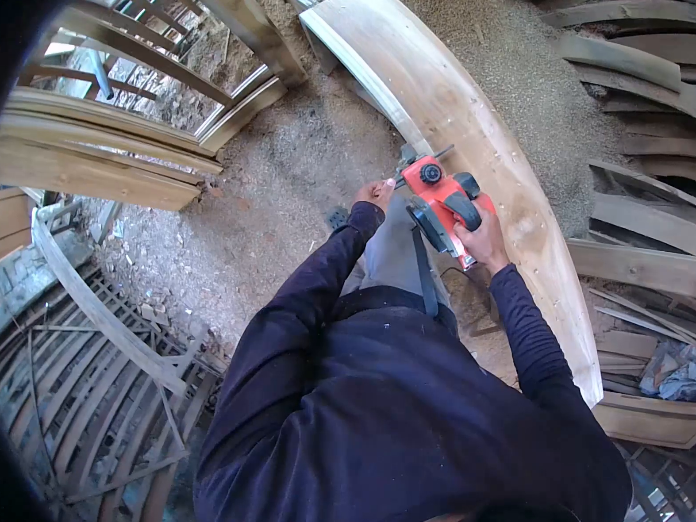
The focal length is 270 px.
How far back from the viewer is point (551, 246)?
0.563m

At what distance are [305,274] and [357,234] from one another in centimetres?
12.3

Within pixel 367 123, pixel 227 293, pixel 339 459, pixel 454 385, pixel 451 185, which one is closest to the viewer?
pixel 339 459

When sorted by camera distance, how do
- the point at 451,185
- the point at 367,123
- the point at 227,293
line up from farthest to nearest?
the point at 227,293 > the point at 367,123 > the point at 451,185

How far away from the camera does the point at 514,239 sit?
57.1 centimetres

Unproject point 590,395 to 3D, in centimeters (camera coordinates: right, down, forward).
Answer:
(93.0, 53.2, 64.4)

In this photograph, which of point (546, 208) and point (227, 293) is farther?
point (227, 293)

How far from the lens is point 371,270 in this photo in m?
0.728

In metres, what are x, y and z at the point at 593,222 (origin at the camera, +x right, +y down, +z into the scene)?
(1.406, -0.246, 1.084)

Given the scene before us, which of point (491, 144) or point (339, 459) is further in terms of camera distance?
point (491, 144)

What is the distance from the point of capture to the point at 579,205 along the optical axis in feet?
3.501

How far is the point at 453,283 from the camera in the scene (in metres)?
1.451

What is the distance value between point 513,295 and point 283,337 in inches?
14.37

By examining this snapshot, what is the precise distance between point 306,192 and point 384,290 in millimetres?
900

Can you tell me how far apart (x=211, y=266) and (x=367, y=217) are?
4.344 ft

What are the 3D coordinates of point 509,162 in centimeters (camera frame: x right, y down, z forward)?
(37.0, -24.0, 52.9)

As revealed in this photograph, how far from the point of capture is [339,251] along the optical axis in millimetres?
460

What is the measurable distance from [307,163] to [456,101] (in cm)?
88.9

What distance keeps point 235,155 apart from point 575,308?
1552 millimetres

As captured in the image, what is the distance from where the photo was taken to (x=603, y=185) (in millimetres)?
1034

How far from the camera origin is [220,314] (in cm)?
162.1

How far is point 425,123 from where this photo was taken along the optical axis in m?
0.538

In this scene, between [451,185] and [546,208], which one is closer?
[451,185]
